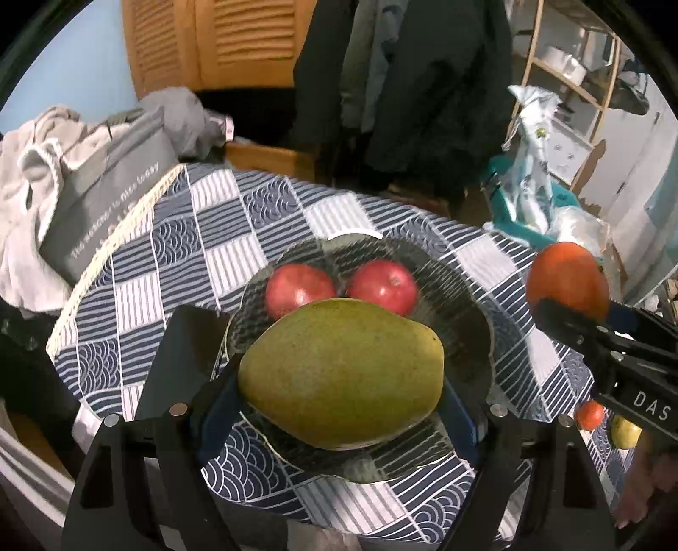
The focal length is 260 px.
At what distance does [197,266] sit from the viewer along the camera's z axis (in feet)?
0.978

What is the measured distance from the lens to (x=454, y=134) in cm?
46.8

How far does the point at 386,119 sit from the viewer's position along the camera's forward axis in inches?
16.12

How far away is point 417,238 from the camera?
1.068 feet

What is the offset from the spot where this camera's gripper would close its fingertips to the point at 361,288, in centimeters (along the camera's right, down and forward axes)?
(2.2, -3.2, 10.1)

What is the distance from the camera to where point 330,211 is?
13.26 inches

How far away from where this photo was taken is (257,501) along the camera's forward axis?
0.154 m

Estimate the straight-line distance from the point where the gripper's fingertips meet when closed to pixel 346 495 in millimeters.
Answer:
149

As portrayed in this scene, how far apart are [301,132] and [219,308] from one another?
1.451 ft

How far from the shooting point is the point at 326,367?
81mm

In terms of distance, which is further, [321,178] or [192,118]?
[321,178]

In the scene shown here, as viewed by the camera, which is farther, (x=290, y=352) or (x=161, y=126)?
(x=161, y=126)

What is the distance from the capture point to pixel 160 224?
1.022ft

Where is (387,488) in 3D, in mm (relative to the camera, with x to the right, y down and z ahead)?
(44, 177, 173)

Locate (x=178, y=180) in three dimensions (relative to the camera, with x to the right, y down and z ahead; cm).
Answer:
(-27.0, -17.8, 35.6)

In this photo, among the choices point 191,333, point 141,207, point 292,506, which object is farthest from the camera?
point 141,207

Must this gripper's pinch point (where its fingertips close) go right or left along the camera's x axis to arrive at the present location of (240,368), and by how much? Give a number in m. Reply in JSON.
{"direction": "left", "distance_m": 0.038}

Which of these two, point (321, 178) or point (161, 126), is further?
point (321, 178)

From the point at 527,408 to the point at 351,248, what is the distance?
0.285 metres

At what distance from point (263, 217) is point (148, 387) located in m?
0.259

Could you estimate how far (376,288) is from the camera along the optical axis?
0.751 ft

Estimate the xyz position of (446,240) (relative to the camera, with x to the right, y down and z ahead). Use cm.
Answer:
(14.4, -5.9, 31.8)

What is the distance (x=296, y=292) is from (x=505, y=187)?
0.557 metres

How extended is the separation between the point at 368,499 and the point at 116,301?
1.206 feet

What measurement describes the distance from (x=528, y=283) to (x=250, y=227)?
320 millimetres

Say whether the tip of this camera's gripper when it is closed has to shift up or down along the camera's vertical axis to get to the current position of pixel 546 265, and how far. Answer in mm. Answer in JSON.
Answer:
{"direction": "up", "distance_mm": 47}

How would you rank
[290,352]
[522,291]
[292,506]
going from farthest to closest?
1. [522,291]
2. [292,506]
3. [290,352]
